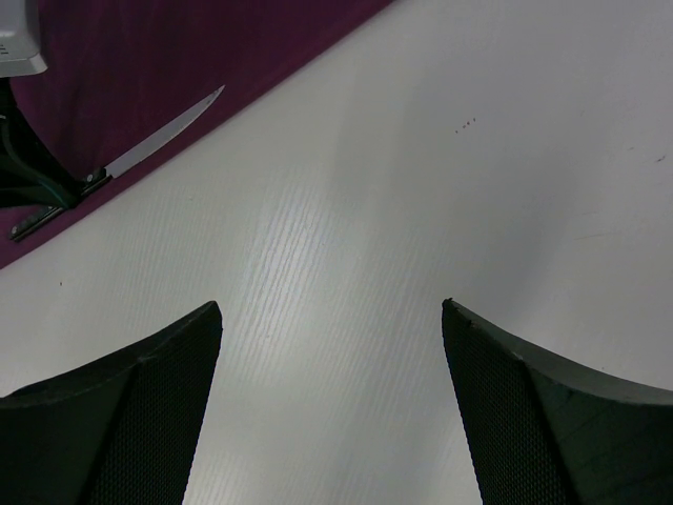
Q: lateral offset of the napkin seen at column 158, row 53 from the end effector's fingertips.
Left by 5.1 inches.
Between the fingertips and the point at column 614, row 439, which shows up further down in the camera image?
The point at column 614, row 439.
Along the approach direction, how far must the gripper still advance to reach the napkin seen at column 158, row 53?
9.3 inches.
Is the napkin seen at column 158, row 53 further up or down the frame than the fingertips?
Up.
